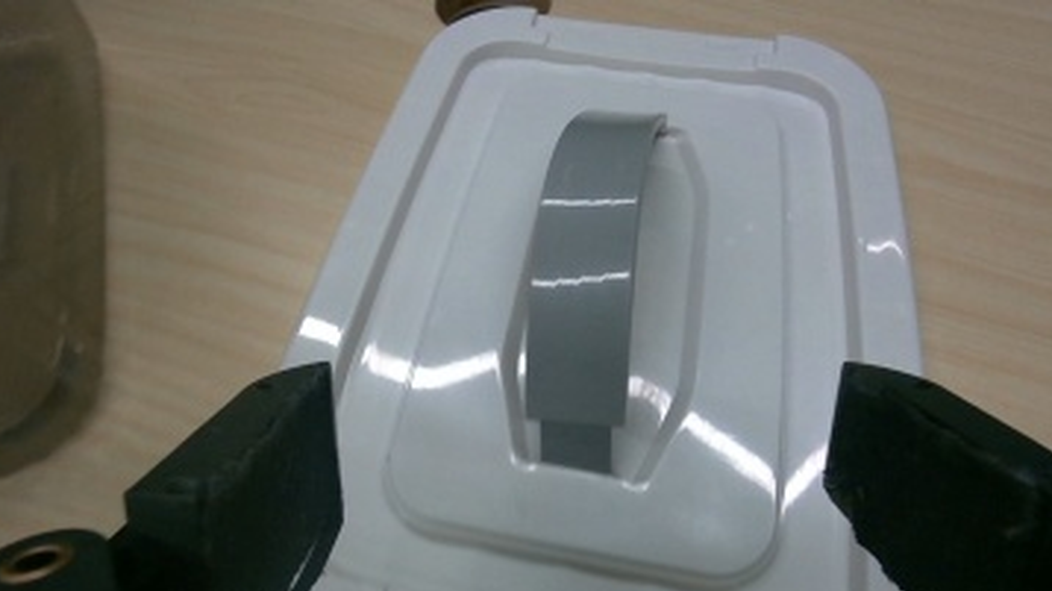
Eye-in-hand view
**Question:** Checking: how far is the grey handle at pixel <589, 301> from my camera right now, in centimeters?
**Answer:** 14.5 cm

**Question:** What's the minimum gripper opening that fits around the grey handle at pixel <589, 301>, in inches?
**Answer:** 0.9 in

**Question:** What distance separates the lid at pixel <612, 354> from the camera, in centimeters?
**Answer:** 14.5 cm

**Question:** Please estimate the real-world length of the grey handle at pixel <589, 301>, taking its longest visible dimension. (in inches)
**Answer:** 3.7 in

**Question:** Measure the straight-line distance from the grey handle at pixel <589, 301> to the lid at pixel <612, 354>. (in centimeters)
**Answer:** 1.3 cm

